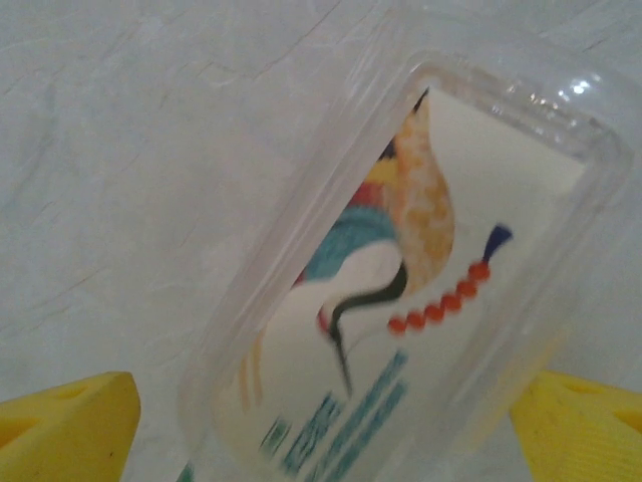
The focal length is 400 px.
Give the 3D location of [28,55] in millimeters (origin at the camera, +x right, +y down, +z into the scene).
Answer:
(-123, -80, 167)

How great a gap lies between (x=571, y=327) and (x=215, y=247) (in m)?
0.114

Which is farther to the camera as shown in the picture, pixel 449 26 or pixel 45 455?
pixel 449 26

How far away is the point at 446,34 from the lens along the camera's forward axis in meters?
0.113

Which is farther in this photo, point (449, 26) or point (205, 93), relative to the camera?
point (205, 93)

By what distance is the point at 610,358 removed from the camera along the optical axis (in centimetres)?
10.5

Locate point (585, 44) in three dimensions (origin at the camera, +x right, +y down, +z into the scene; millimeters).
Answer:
(71, -52, 103)

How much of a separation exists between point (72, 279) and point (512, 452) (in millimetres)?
174

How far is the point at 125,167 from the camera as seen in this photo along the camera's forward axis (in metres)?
0.153

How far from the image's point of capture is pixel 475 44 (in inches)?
4.38

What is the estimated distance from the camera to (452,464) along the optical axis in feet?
0.392

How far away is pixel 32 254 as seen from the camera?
0.566 feet

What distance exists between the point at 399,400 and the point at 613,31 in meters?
0.108

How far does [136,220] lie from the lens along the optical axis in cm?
15.3

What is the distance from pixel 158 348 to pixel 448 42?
0.479 ft

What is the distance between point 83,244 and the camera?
162 mm

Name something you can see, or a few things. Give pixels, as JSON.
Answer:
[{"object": "clear bottle", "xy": [401, 281]}]

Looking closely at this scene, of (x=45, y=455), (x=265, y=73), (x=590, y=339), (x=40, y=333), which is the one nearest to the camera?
(x=45, y=455)
